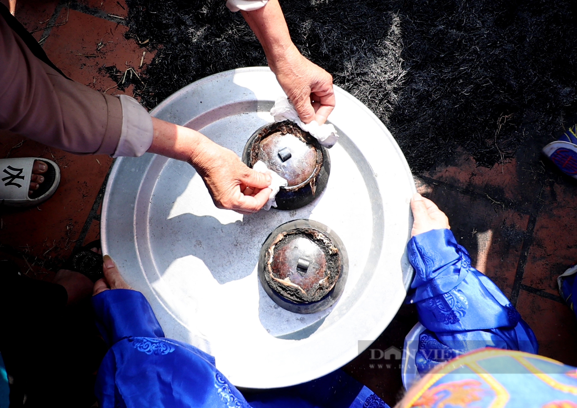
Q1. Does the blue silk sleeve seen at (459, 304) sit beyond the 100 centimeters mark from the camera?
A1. No

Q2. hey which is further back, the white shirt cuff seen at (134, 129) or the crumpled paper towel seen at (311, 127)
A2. crumpled paper towel

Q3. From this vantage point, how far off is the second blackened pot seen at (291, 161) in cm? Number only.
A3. 71.3

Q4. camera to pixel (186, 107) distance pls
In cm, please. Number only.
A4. 81.0

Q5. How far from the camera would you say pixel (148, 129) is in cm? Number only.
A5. 63.5

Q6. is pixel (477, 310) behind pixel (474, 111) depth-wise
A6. No

